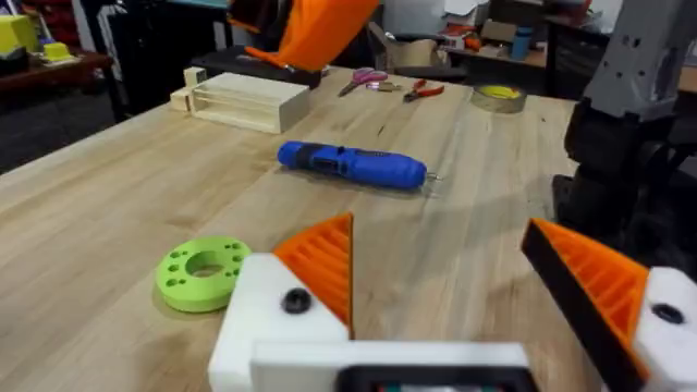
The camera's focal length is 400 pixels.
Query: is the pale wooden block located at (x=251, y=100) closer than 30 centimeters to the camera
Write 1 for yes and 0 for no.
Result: 0
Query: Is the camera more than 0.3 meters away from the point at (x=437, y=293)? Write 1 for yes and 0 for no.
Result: 1
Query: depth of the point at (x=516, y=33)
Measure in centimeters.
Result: 189.6 centimeters
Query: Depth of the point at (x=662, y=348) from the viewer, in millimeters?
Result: 128 millimeters
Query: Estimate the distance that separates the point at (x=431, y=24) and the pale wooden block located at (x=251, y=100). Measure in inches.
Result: 65.2 inches
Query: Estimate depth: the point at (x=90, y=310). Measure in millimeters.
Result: 349 millimeters
